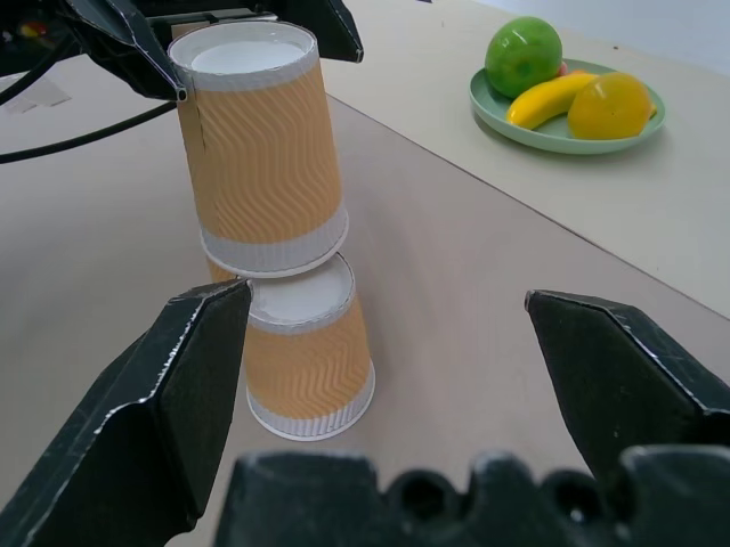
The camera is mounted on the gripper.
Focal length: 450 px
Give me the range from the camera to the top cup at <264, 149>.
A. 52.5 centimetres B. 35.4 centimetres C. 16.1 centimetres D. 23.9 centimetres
C
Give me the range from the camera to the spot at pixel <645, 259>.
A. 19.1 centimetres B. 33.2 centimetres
B
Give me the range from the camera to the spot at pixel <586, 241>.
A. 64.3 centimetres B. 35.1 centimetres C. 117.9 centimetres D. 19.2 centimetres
B
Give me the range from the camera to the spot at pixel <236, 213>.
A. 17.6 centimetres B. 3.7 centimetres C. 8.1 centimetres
A
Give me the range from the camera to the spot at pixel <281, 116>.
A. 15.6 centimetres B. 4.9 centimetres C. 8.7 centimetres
A
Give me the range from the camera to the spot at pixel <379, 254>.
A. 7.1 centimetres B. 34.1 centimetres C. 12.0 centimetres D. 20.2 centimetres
B
